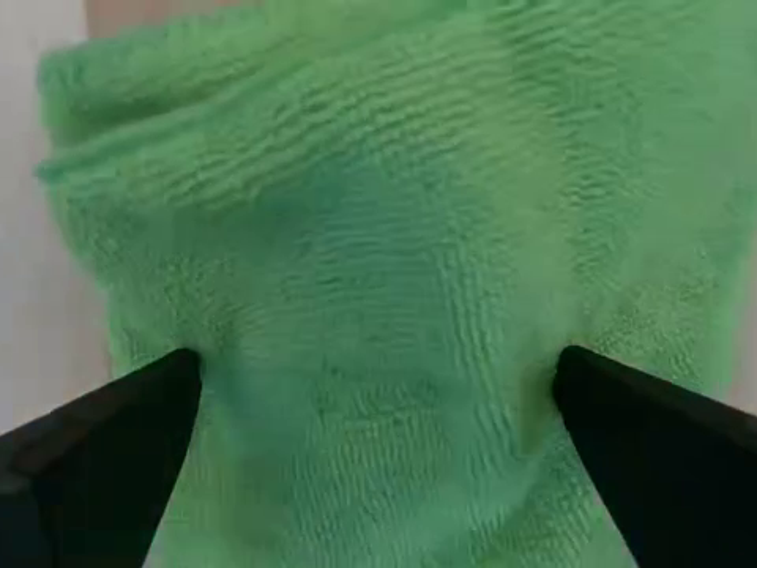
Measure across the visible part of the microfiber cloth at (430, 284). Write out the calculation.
Real size ≈ 15.3 cm
Opposite edges: (100, 284), (745, 284)
Apparent size = 745 − 100 = 645 px
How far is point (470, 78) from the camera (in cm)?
10.1
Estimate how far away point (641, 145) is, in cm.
11.1
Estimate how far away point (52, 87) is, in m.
0.10
